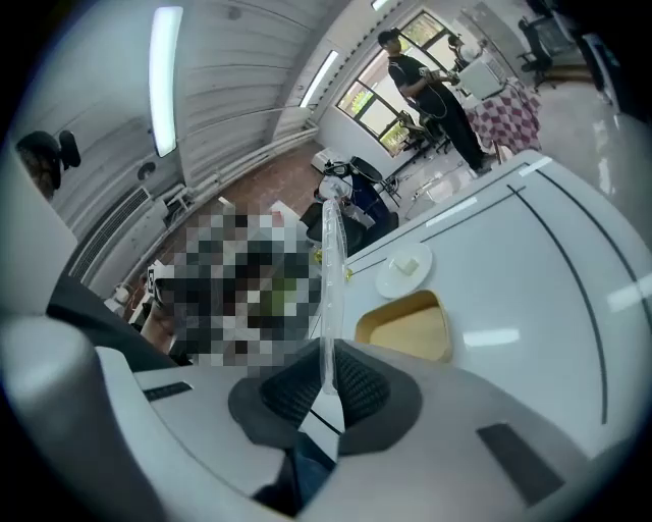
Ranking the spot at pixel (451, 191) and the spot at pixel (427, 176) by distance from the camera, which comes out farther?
The spot at pixel (427, 176).
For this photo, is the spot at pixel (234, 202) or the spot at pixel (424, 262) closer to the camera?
The spot at pixel (424, 262).
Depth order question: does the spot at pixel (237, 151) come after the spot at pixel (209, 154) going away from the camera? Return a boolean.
True
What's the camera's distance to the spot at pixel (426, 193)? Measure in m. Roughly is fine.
2.1 m.
